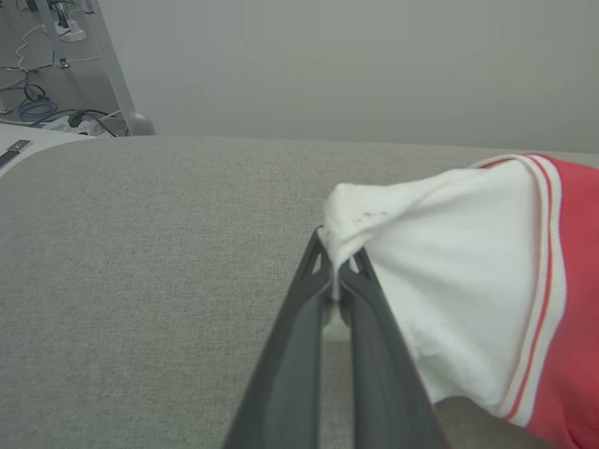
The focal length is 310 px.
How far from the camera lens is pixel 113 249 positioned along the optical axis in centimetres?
26.7

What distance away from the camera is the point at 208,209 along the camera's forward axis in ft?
0.979

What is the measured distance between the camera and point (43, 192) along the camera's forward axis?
319mm

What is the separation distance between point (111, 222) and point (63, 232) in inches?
1.58

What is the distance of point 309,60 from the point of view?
20.72 inches

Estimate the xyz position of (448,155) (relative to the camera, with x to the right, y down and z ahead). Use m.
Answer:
(0.202, -0.094, 0.395)

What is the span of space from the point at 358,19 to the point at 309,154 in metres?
0.275

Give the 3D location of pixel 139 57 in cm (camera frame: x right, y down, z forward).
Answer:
(-27.8, -29.2, 53.5)

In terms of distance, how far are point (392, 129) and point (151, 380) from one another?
0.595m

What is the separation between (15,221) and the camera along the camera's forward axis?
29.3 cm

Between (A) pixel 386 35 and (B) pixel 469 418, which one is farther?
(A) pixel 386 35

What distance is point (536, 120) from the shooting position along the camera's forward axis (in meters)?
0.596

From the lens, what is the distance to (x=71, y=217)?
29.2 cm

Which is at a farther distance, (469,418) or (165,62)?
(165,62)

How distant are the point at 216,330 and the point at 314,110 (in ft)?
1.614

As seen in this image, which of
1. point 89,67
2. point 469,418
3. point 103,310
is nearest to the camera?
point 469,418

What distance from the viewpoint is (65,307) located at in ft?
0.772

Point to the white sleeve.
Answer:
(423, 249)
